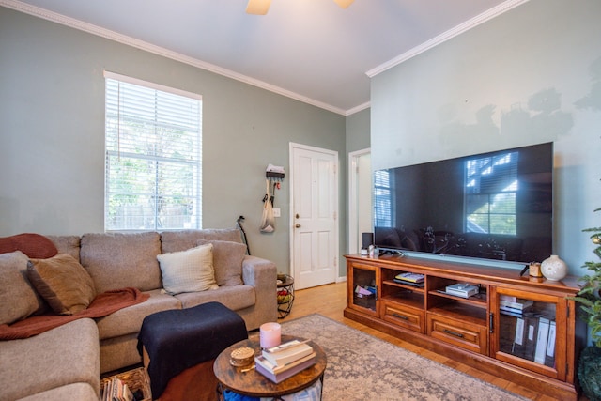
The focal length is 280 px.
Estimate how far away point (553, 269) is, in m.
1.842
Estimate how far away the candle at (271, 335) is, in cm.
137.1
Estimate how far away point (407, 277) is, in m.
2.585
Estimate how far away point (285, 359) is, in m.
1.203
